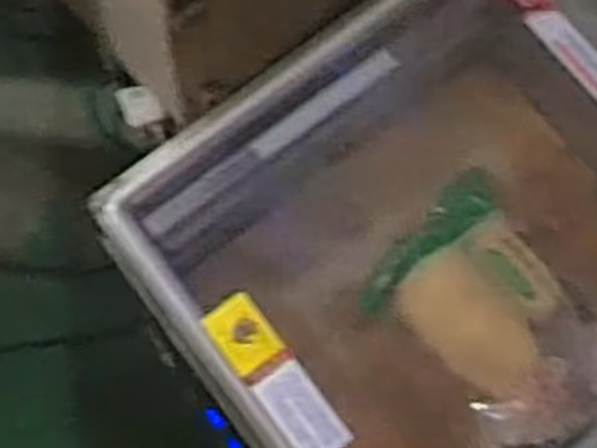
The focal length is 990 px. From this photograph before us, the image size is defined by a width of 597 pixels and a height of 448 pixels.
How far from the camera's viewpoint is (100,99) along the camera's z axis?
4.702 feet

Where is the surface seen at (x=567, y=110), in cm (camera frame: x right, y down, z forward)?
(23.1, -9.8, 85.8)

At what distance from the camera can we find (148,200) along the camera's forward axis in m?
0.789

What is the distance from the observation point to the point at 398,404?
2.814ft

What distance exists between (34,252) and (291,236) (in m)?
0.690

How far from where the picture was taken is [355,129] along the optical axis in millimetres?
836

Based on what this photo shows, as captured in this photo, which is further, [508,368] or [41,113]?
[41,113]

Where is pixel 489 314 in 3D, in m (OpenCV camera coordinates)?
(0.153, 0.072, 0.808)

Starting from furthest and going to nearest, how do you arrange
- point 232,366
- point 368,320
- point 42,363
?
point 42,363, point 368,320, point 232,366

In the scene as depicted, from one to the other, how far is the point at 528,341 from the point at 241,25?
0.556m

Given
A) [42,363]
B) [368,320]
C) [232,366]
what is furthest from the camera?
[42,363]

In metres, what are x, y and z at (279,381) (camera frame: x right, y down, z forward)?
(-0.015, 0.120, 0.761)

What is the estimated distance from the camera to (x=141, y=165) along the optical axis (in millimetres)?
790

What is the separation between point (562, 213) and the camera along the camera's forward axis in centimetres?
92.1

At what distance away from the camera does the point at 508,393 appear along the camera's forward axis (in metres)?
0.798

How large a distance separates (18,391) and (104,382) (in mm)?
127

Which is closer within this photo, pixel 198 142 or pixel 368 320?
pixel 198 142

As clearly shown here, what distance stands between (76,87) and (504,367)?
3.031ft

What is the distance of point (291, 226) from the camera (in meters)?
0.835

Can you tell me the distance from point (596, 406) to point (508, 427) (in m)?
0.073

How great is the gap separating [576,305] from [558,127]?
16.1 centimetres

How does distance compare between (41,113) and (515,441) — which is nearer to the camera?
(515,441)

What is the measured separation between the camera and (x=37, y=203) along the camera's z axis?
4.753ft
